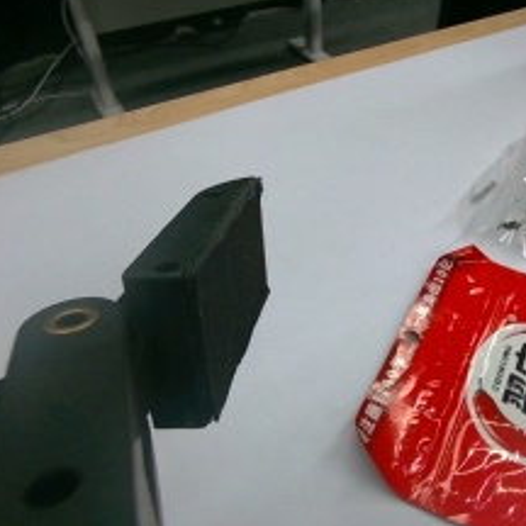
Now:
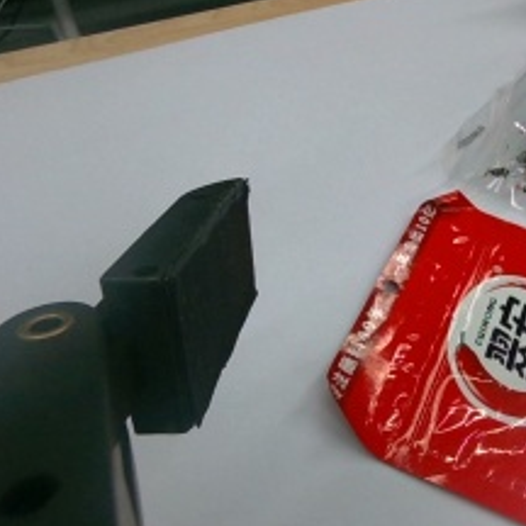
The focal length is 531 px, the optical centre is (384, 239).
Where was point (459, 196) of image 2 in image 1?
[473, 249]
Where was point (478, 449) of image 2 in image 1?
[498, 489]
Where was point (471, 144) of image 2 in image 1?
[483, 200]
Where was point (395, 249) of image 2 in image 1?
[415, 302]
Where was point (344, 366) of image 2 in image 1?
[370, 412]
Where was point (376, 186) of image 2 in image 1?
[396, 242]
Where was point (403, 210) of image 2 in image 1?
[421, 266]
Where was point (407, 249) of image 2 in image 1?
[427, 301]
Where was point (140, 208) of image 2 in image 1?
hidden
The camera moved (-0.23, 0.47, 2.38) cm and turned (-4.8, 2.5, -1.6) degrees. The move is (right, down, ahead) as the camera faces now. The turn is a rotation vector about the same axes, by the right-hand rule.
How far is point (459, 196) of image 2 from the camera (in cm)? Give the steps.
In image 1: (473, 249)
Lens distortion: small
Without the rotation = (473, 249) rotated by (4.8, -2.5, 1.6) degrees = (450, 207)
Shift in y = 207 − 196 = 11 px
Pixels from centre = 207 − 239 = -32 px
Depth = (focal length × move down − pixels from centre × move ahead) ÷ shift = (531 × 0.47 − (-32) × 2.38) ÷ 11 = (249.57 − (-76.16)) ÷ 11 = 325.73 ÷ 11 = 29.6 cm
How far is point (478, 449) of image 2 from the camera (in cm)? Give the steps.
In image 1: (498, 489)
Lens distortion: small
Without the rotation = (498, 489) rotated by (4.8, -2.5, 1.6) degrees = (464, 437)
Shift in x = 464 − 478 = -14 px
Pixels from centre = 464 − 384 = 80 px
Depth = (focal length × move right − pixels from centre × move ahead) ÷ shift = (531 × (-0.23) − 80 × 2.38) ÷ (-14) = (-122.13 − 190.4) ÷ (-14) = -312.53 ÷ (-14) = 22.3 cm
